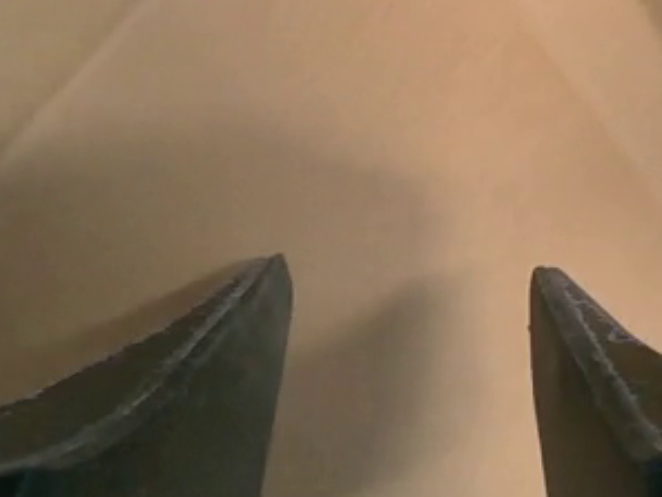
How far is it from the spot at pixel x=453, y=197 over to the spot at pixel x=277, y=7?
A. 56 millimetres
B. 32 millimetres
A
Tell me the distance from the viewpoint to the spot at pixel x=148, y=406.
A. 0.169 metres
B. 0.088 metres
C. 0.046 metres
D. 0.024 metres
B
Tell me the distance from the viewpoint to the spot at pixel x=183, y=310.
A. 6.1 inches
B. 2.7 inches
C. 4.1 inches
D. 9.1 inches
A
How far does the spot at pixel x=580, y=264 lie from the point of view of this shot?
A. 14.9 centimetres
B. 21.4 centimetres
B
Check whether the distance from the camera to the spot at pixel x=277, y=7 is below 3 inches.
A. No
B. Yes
A
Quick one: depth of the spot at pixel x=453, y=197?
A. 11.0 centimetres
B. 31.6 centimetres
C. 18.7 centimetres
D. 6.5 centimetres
C
